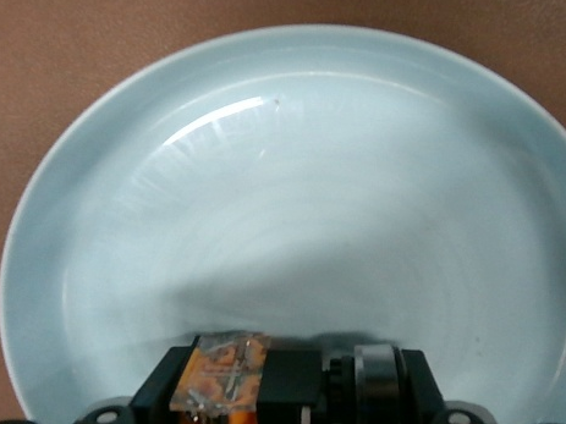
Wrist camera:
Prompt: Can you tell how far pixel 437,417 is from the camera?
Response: 4.4in

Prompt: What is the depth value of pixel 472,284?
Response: 5.6in

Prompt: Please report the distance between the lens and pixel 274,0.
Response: 5.1in

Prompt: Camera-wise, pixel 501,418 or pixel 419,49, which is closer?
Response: Pixel 419,49

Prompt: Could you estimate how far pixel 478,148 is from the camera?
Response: 5.0in

